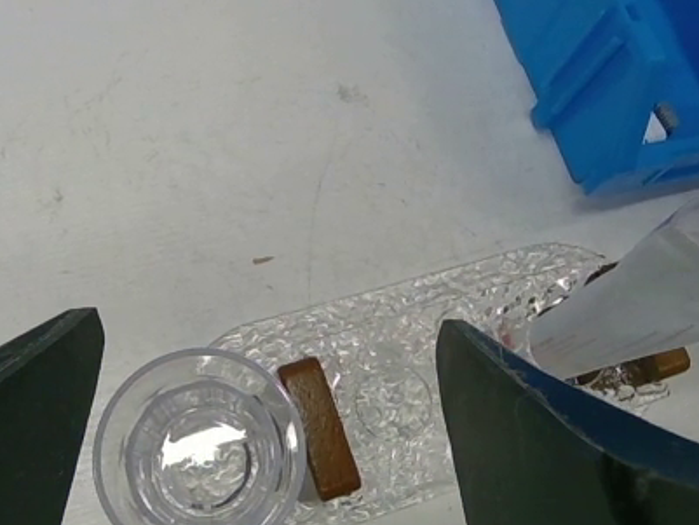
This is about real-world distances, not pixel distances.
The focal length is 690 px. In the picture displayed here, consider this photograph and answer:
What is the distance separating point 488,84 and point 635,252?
0.238m

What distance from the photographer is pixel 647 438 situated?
87 mm

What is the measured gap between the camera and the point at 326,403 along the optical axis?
295 millimetres

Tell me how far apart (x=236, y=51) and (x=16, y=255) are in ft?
0.620

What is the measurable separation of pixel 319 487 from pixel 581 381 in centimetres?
16.1

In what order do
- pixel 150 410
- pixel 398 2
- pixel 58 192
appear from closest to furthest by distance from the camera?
pixel 150 410 → pixel 58 192 → pixel 398 2

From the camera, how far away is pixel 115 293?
37.2 cm

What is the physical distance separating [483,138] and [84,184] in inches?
9.99

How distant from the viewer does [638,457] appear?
0.256 feet

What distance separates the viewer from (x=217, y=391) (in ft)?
0.913

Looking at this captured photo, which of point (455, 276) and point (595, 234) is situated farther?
point (595, 234)

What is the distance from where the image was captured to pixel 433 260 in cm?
41.8

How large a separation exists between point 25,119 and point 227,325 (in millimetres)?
176

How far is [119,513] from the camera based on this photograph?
0.829 feet

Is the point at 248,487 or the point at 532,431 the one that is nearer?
the point at 532,431

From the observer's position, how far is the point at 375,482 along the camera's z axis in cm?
36.6

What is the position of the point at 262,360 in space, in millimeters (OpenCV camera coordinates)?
(-48, 53, 374)

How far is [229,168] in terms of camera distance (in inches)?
16.21

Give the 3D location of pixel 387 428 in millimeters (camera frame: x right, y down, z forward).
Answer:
(20, 90, 376)

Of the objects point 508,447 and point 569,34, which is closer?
point 508,447

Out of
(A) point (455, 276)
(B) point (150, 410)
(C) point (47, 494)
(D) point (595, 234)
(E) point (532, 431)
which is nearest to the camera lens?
(E) point (532, 431)

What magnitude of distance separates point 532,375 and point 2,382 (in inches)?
3.18

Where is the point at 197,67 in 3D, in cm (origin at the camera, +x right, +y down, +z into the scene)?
(-9.7, -12.5, 43.1)
